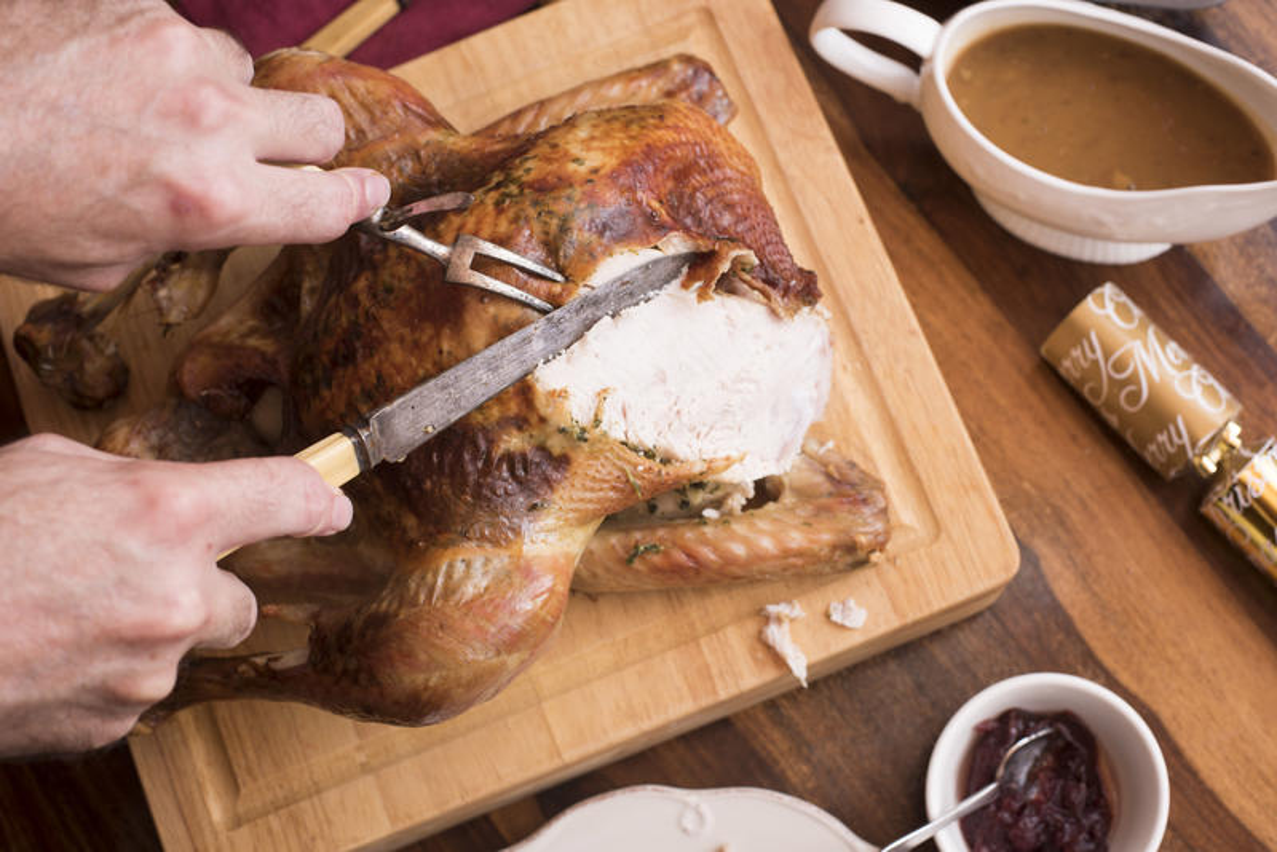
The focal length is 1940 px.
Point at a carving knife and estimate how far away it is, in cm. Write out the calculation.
Location: (482, 377)
Edge pixels: (316, 469), (693, 252)
Span in pixels = sqrt((693 - 316)^2 + (469 - 252)^2) = 435 px
Real span: about 15.7 cm
Depth = focal length * real span / span in pixels = 1940 * 15.7 / 435 = 70.0 cm
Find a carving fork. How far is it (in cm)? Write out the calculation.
Location: (457, 249)
Edge pixels: (377, 209), (551, 305)
Span in pixels = sqrt((551 - 377)^2 + (305 - 209)^2) = 199 px
Real span: about 7.2 cm
Depth = focal length * real span / span in pixels = 1940 * 7.2 / 199 = 70.2 cm
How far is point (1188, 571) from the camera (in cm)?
85.3
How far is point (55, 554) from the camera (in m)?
0.58
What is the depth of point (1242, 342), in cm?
87.5
